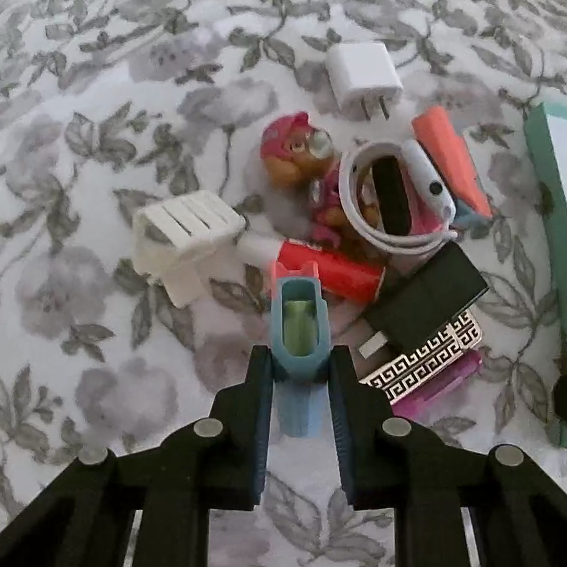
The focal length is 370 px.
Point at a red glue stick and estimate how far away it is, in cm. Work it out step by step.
Pixel: (349, 278)
Edge pixels: (237, 242), (379, 287)
Apparent size = sqrt((379 - 237)^2 + (287 - 242)^2) = 149 px
True size ≈ 7.5 cm
Depth = focal length * true size / apparent size = 370 * 7.5 / 149 = 18.6 cm
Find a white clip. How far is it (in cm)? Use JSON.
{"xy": [184, 229], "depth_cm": 15.7}
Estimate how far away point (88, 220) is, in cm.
20.9
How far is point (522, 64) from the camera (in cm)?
24.1
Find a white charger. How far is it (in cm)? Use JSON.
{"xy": [363, 76], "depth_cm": 20.6}
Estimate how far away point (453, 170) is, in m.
0.18
